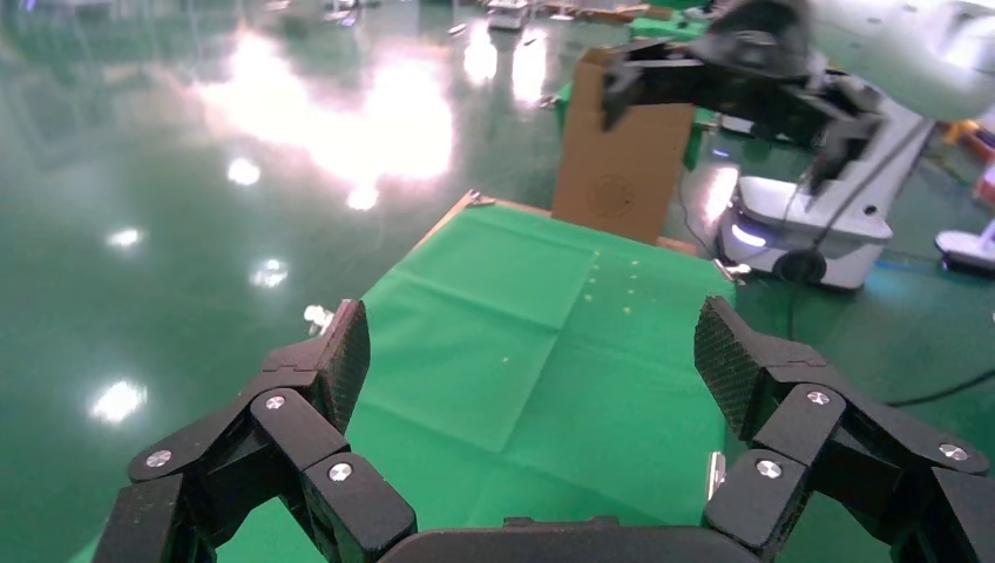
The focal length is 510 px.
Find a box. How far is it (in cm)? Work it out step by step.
Location: (620, 163)
Edges: (565, 132), (682, 159)
Apparent size = √((682 − 565)² + (159 − 132)²) = 120 px
Physical size ≈ 39.3 cm
Depth = focal length × physical size / apparent size = 510 × 39.3 / 120 = 167.0 cm
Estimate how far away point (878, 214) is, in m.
2.041
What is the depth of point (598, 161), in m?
1.743
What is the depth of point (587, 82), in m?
1.637
